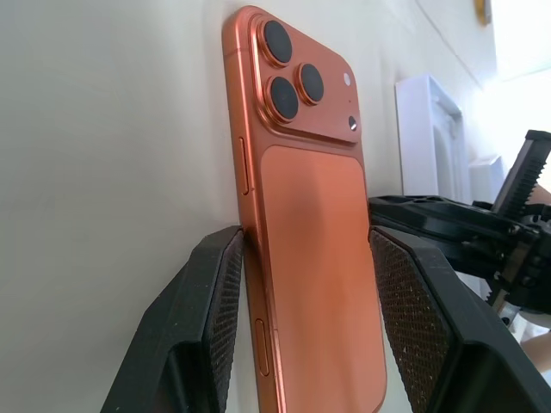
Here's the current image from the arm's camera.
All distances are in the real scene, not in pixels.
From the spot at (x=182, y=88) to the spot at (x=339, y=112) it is 3 in.
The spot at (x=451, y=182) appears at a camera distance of 12 in.
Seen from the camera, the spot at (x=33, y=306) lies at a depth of 3 in.
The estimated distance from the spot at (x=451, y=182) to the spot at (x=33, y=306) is 12 in.
